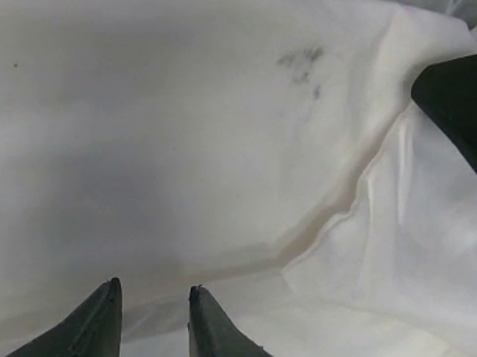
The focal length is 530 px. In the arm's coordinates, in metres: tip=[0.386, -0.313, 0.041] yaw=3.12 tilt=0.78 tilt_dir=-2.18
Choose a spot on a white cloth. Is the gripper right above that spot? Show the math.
White cloth: at (152, 177)
Where the gripper would land: (120, 271)
Error right in the picture: about 0.010 m
Error up in the picture: about 0.029 m
Picture right, in the arm's axes = (cos(yaw), sin(yaw)) = (cos(3.12), sin(3.12)) = (-1.000, 0.022)
Picture up, in the arm's axes = (-sin(yaw), cos(yaw)) = (-0.022, -1.000)
Move = error right * picture right + error up * picture up = 0.010 * (-1.000, 0.022) + 0.029 * (-0.022, -1.000) = (-0.011, -0.029) m
Target = tip + move = (0.386, -0.313) + (-0.011, -0.029) = (0.375, -0.342) m
Length of the move = sqrt((-0.011)^2 + (-0.029)^2) = 0.031 m
Lined up (within 0.02 m)? 0.031 >= 0.02, so no
